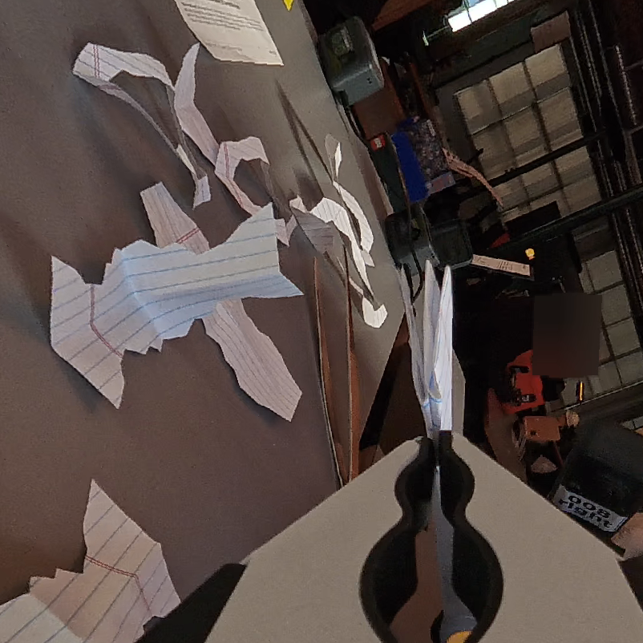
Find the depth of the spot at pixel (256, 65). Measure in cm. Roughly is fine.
63 cm

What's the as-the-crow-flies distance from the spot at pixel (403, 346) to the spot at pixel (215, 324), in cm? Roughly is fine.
40 cm

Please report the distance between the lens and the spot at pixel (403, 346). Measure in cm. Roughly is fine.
72 cm

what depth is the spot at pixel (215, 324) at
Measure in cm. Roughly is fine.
35 cm

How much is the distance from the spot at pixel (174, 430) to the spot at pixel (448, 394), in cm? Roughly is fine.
16 cm

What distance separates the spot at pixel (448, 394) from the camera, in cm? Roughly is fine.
14 cm

